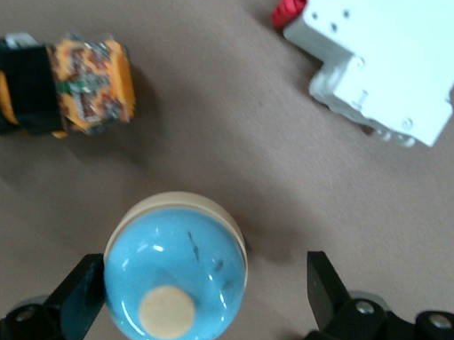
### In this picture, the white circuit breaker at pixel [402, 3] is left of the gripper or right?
right

